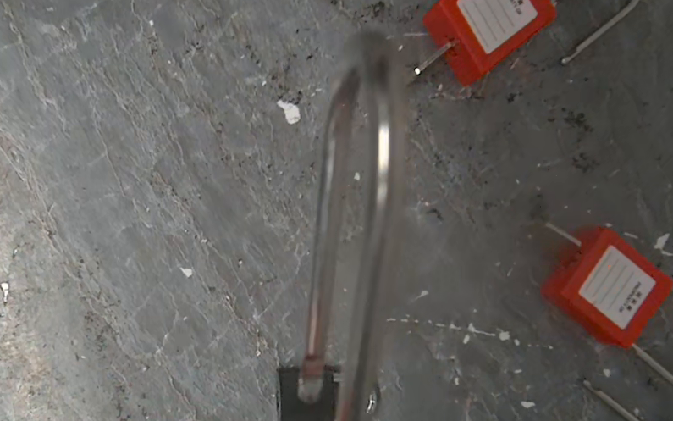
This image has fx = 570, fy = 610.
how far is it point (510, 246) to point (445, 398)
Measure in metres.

0.081 m

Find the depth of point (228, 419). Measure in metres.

0.277 m

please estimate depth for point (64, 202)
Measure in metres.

0.268 m

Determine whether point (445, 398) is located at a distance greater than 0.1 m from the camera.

yes

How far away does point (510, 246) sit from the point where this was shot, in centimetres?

31.8 cm

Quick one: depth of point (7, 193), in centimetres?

26.2 cm

